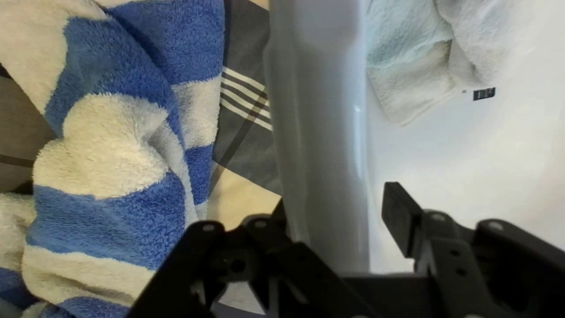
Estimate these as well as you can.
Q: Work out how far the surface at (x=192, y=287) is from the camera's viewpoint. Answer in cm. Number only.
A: 8.9
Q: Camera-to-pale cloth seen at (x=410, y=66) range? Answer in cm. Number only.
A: 32.0
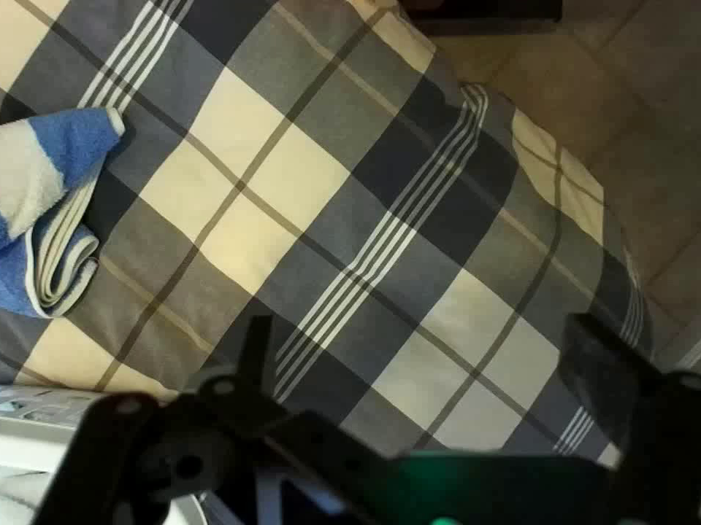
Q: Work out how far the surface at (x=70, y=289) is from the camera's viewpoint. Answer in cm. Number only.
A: 54.1
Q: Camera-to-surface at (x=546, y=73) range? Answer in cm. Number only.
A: 115.1
